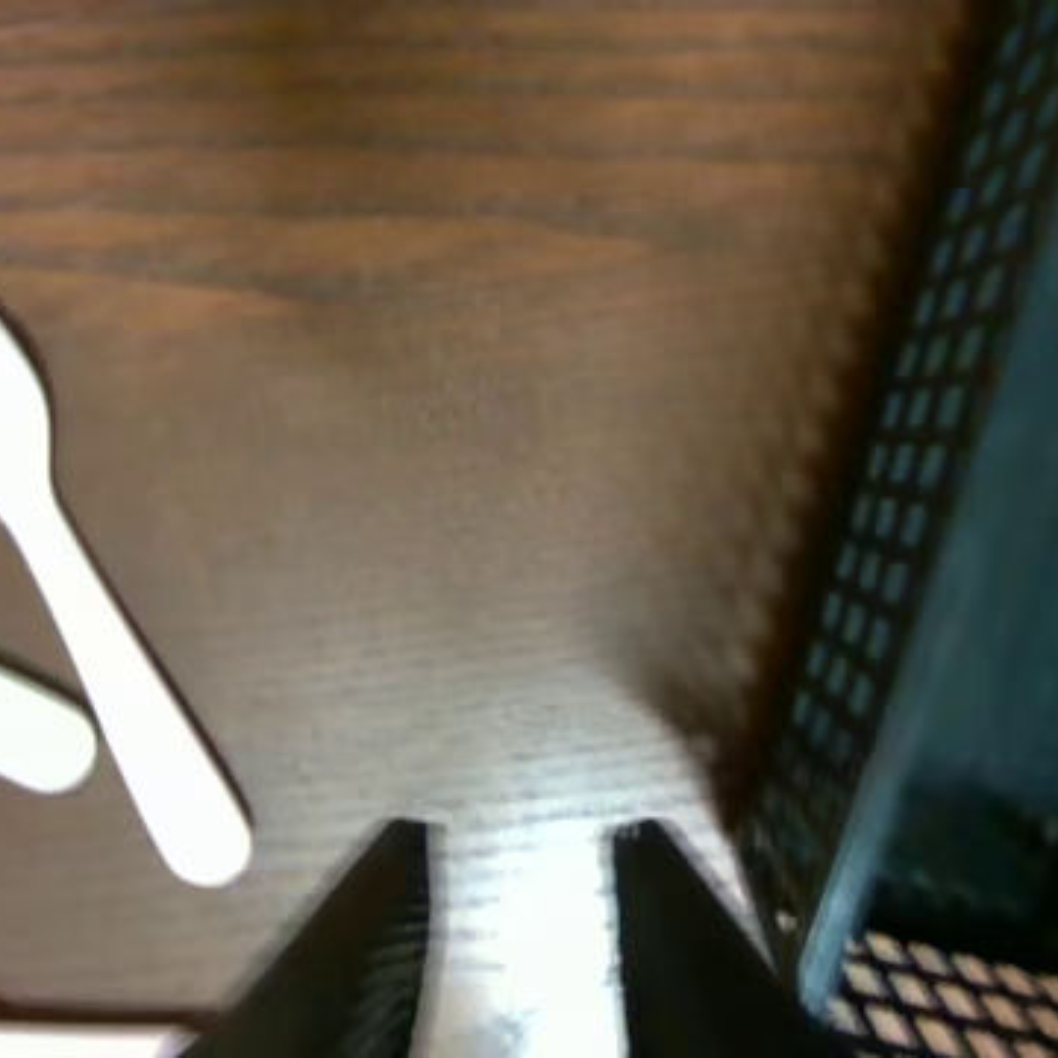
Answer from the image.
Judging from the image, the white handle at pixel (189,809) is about 4 inches long.
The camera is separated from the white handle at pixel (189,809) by 9 inches.
